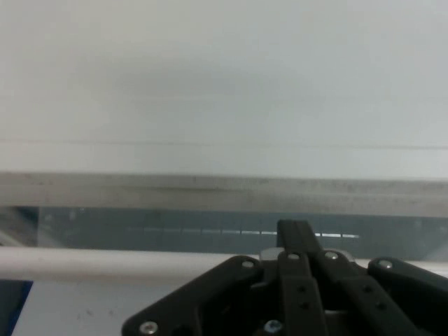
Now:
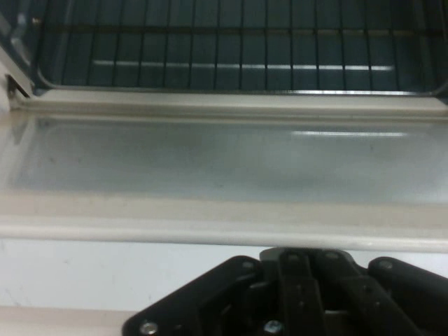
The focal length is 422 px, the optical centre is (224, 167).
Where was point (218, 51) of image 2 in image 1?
[223, 220]
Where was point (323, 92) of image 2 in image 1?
hidden
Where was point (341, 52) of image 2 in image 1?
[320, 223]
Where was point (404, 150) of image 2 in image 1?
hidden
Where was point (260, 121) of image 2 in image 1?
hidden
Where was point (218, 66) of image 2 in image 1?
[223, 232]
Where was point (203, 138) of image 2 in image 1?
hidden
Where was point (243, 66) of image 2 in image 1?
[242, 233]
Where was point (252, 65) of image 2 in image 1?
[250, 232]
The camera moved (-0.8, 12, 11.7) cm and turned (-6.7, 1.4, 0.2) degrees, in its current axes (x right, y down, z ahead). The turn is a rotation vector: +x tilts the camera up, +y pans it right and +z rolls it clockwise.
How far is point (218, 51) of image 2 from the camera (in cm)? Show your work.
In image 1: (223, 220)
Lens distortion: small
With the camera's turn undone = (223, 220) rotated by (6.7, -1.4, -0.2) degrees = (213, 170)
Shift in y = 170 - 51 = 119 px
Pixels from centre = 170 - 167 = 3 px
Depth = (focal length * move down - pixels from centre * move ahead) / shift = (422 * 12 - 3 * 11.7) / 119 = (5064 - 35.1) / 119 = 5028.9 / 119 = 42.3 cm
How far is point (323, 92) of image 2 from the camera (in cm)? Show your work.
In image 1: hidden, so can't triangulate
Depth ~ 38.2 cm
